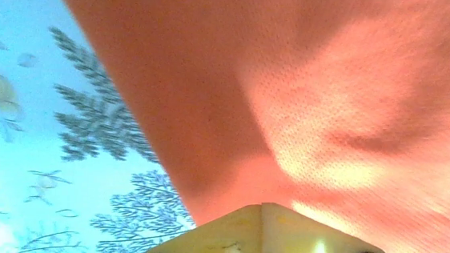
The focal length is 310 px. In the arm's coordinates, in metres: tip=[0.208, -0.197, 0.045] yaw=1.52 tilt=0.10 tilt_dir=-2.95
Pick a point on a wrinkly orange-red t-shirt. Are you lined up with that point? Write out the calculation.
Wrinkly orange-red t-shirt: at (310, 63)
Spot straight below the gripper: (263, 176)
Error right in the picture ~ 0.016 m
Error up in the picture ~ 0.043 m
Picture right, in the arm's axes = (cos(yaw), sin(yaw)) = (cos(1.52), sin(1.52)) = (0.051, 0.999)
Picture up, in the arm's axes = (-sin(yaw), cos(yaw)) = (-0.999, 0.051)
Move = error right * picture right + error up * picture up = 0.016 * (0.051, 0.999) + 0.043 * (-0.999, 0.051) = (-0.042, 0.018) m
Target = tip + move = (0.208, -0.197) + (-0.042, 0.018) = (0.166, -0.179) m
Distance to move = sqrt((-0.042)**2 + 0.018**2) = 0.046 m
Lined up (within 0.02 m)? 0.046 >= 0.02, so no
